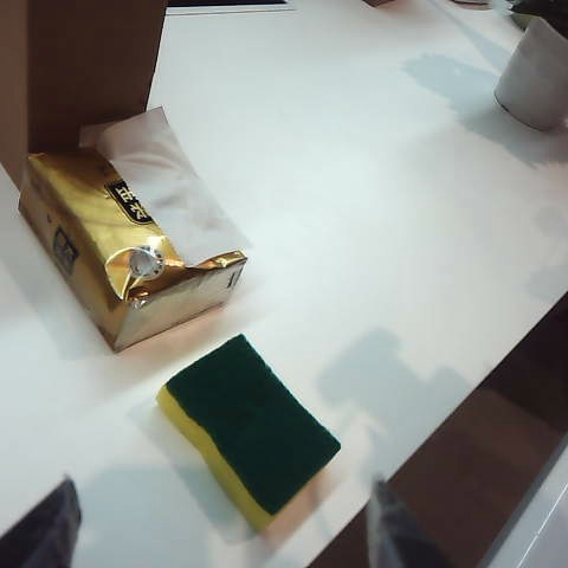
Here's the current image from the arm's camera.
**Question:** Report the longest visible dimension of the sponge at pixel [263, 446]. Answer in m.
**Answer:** 0.100 m

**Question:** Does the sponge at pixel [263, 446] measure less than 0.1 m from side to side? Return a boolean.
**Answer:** True

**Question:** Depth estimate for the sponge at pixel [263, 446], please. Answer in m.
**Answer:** 0.328 m

